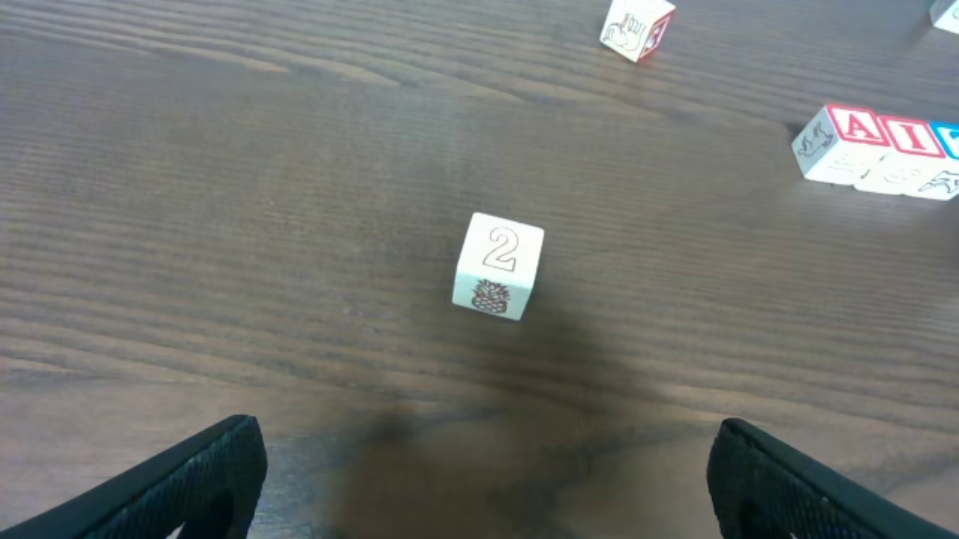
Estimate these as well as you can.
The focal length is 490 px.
[INFO] the cube located at (841, 144) offset left or right of the gripper: Right 19 cm.
[INFO] fingertip distance (the block located at (498, 264)): 10 cm.
[INFO] wrist frame vert delta from the tool axis to the cube located at (841, 144): Up 2 cm.
